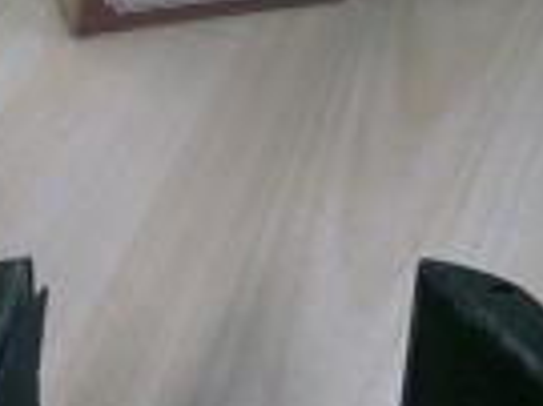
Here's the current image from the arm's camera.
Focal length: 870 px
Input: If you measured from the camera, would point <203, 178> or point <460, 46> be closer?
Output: point <203, 178>
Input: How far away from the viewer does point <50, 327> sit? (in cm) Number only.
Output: 13
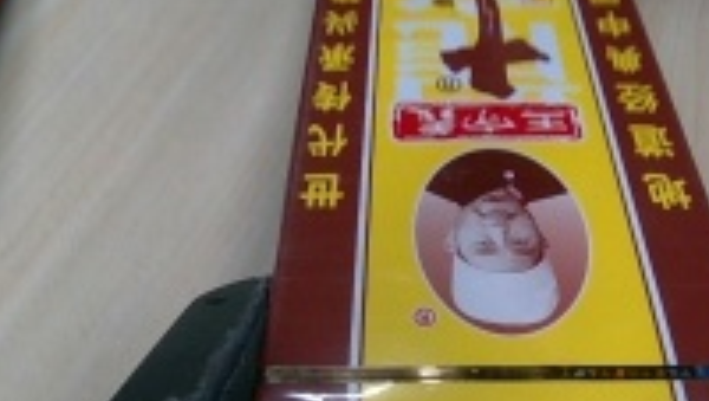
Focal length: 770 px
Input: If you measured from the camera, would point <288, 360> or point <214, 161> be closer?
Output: point <288, 360>
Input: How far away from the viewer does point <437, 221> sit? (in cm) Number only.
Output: 9
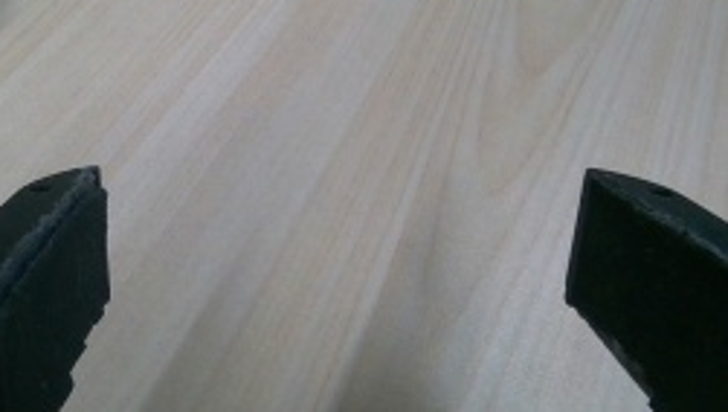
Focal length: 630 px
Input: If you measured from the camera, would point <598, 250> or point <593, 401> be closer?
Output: point <598, 250>
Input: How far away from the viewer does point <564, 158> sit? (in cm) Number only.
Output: 17
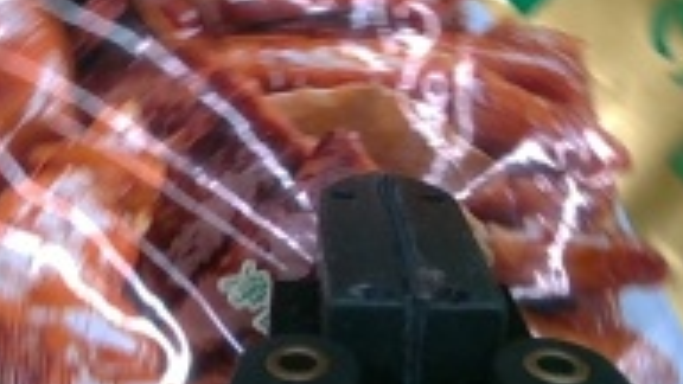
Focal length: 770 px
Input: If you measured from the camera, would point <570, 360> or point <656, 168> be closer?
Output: point <570, 360>
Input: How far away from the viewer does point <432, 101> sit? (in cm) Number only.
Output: 11
